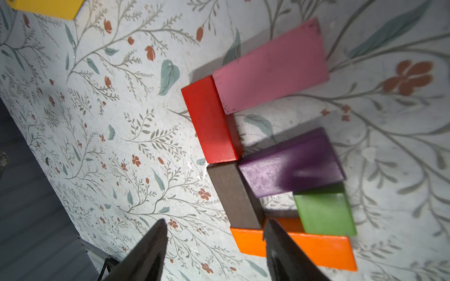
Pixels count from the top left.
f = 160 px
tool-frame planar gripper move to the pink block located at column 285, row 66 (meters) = right 0.035, up 0.082
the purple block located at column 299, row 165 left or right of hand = right
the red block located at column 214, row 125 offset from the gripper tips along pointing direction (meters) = 0.047
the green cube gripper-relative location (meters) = right 0.067, up 0.006, forward 0.011
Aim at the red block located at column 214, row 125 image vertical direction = up
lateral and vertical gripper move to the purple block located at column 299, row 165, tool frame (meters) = right 0.051, up 0.028
